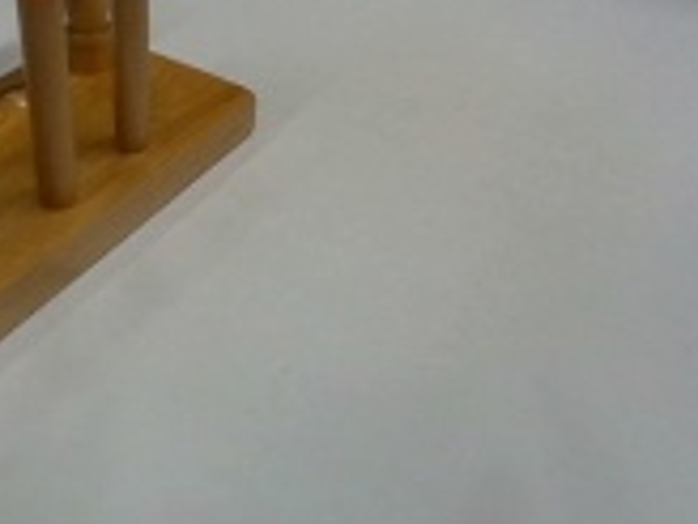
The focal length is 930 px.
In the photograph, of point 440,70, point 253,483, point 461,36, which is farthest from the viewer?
point 461,36

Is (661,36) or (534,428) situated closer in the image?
(534,428)

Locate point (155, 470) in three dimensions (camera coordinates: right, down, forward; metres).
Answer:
(-0.040, 0.043, 0.194)

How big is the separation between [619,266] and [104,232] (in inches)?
5.41

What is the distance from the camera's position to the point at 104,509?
186mm

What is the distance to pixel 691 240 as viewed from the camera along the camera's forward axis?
10.50 inches

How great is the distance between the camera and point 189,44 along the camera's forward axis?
32.6 centimetres

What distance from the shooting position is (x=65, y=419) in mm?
201

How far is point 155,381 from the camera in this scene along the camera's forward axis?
0.692 ft

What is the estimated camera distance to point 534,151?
0.963 ft

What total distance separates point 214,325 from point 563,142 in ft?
0.447

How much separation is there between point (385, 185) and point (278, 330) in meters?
0.068

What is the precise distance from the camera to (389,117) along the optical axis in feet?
0.991

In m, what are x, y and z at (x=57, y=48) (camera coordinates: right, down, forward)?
(-0.066, -0.048, 0.201)

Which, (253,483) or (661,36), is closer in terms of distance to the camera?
(253,483)

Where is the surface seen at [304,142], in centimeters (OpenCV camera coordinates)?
(-1.4, -3.8, 28.7)

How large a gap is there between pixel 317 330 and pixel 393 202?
0.057 metres

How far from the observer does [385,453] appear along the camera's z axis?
0.665 feet

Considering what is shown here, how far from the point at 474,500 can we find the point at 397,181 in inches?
4.28

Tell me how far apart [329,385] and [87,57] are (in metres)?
0.131

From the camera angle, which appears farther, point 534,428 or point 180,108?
point 180,108

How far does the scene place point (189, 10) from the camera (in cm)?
34.6

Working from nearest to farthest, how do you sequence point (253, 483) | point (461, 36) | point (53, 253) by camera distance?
1. point (253, 483)
2. point (53, 253)
3. point (461, 36)
